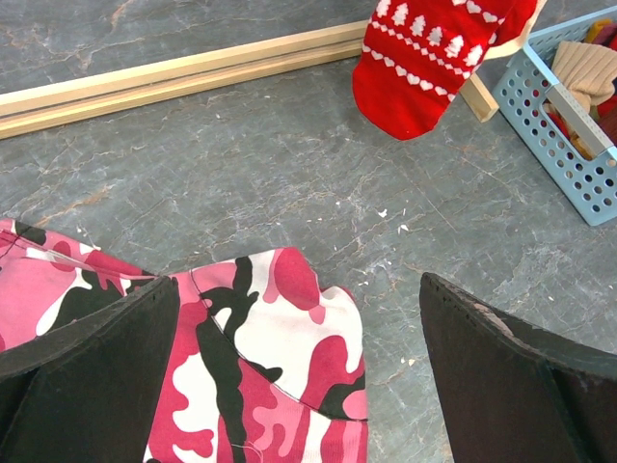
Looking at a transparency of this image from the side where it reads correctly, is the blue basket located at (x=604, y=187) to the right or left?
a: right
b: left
a

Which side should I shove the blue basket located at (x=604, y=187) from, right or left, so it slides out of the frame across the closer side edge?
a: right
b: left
b

